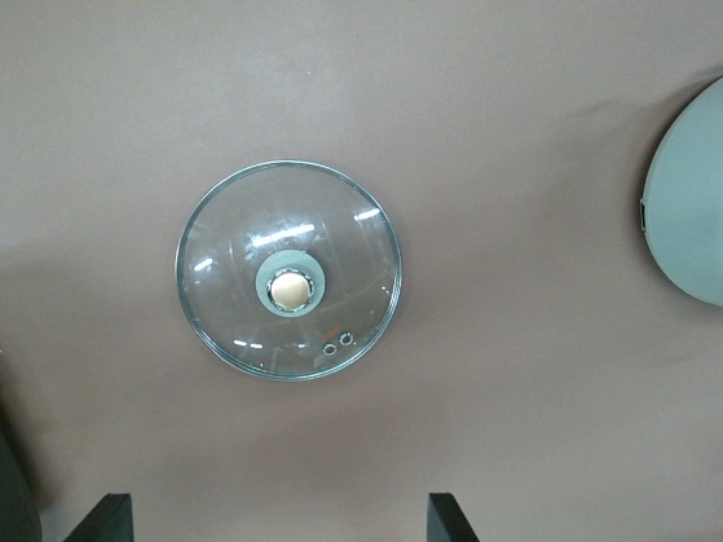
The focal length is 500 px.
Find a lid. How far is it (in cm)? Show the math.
Position in the image: (290, 255)
Edge pixels: (176, 270), (401, 270)
Apparent size = 401 - 176 = 225 px
True size ≈ 23.8 cm
Distance = focal length · true size / apparent size = 500 · 23.8 / 225 = 52.9 cm
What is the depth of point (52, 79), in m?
0.474
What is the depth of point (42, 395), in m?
0.567
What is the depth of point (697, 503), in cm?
64.3
